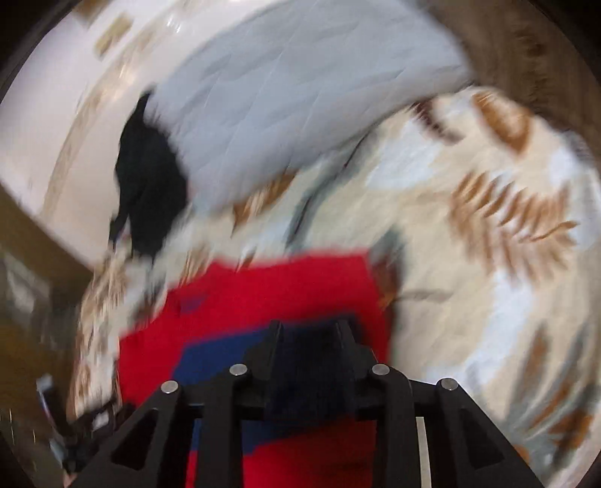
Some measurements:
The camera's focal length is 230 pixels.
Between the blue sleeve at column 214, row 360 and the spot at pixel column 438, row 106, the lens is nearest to the blue sleeve at column 214, row 360.
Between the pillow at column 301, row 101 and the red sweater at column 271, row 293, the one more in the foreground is the red sweater.
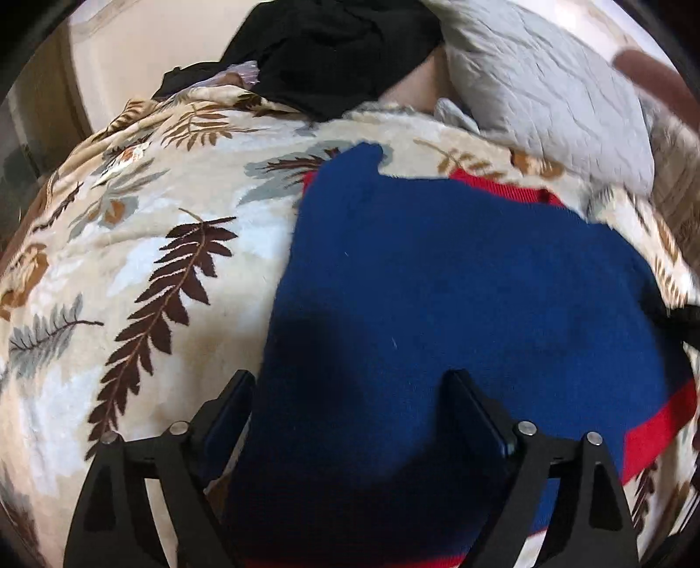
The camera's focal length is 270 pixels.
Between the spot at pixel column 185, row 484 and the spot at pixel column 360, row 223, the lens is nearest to the spot at pixel column 185, row 484.
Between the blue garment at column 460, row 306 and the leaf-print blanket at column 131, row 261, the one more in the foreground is the blue garment.
